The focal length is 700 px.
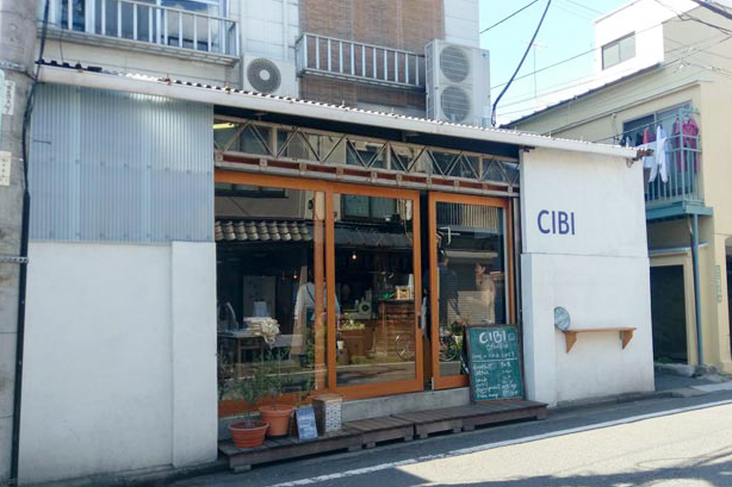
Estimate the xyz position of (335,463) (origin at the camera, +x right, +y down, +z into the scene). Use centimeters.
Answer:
(-31, 225, 721)

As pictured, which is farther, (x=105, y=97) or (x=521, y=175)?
(x=521, y=175)

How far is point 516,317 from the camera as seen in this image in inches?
400

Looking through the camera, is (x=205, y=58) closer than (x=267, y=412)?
No

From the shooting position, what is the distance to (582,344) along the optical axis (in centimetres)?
1036

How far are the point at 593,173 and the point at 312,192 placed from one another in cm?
481

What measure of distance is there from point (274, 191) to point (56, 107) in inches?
99.7

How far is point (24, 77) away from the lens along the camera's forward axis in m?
5.67

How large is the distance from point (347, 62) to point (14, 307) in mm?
6819

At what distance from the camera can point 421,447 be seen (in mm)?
7815

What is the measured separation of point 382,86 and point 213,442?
6.37m

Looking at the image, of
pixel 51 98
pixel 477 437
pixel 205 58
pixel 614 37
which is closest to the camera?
pixel 51 98

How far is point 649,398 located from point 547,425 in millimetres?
2972

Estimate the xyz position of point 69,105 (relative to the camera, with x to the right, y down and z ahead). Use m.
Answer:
(-2.89, -1.35, 6.94)

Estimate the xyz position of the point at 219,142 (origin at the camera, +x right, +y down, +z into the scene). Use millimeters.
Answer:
(-1637, -1138, 7914)

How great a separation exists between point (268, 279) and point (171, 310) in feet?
4.96

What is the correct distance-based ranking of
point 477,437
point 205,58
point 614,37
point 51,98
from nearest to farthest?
point 51,98
point 477,437
point 205,58
point 614,37

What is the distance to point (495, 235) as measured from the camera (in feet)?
33.8

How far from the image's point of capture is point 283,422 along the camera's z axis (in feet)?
24.9

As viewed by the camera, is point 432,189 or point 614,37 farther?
point 614,37

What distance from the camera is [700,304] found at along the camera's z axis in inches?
518

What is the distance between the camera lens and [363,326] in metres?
9.09

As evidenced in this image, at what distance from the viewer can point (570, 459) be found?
22.8 feet
